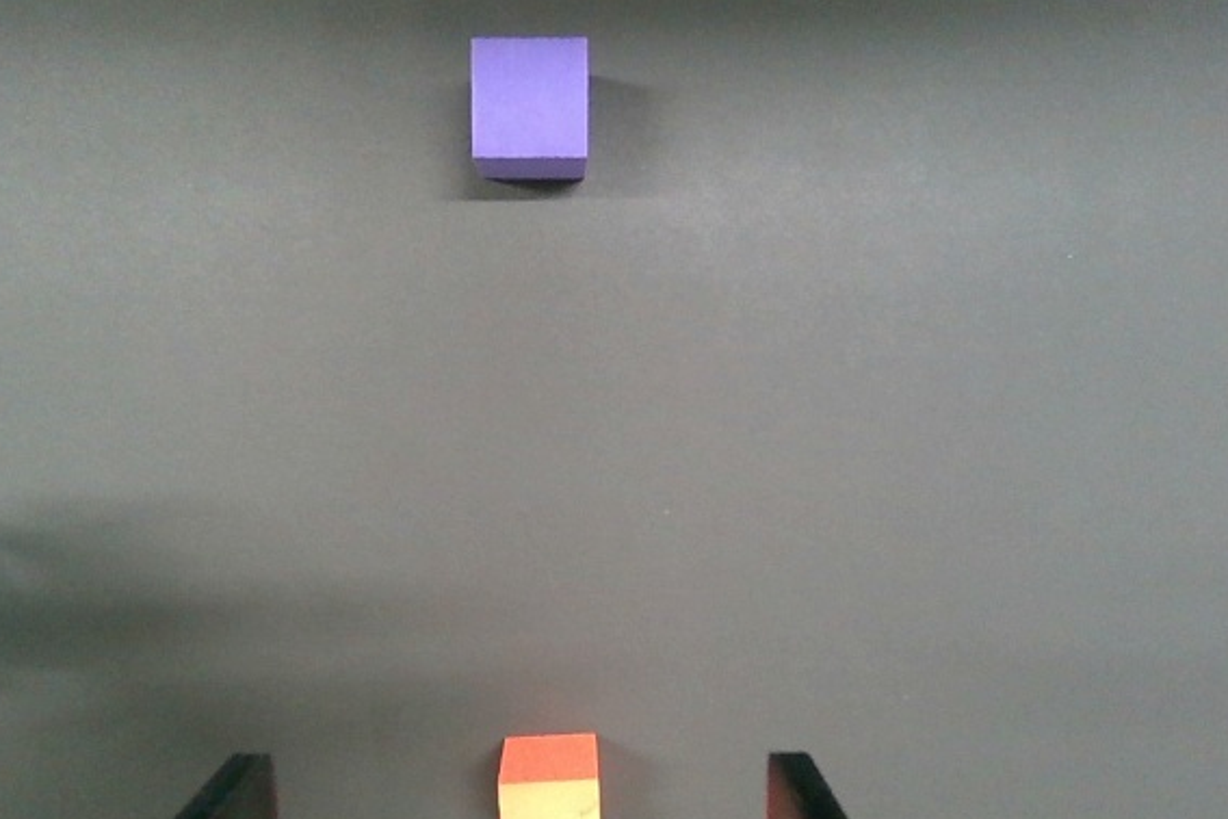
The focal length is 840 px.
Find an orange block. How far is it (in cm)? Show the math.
Location: (546, 781)
Opposite edges: (499, 807), (598, 803)
Size in pixels = √((598 − 499)² + (807 − 803)²) = 99 px
True size ≈ 6.0 cm
Depth = focal length × true size / size in pixels = 840 × 6.0 / 99 = 50.9 cm
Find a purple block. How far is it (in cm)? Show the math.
Location: (527, 81)
Opposite edges: (473, 108), (588, 108)
Size in pixels = 588 − 473 = 115 px
True size ≈ 6.0 cm
Depth = focal length × true size / size in pixels = 840 × 6.0 / 115 = 43.8 cm
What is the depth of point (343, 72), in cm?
49.0
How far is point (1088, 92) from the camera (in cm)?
48.8
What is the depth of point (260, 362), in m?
0.52
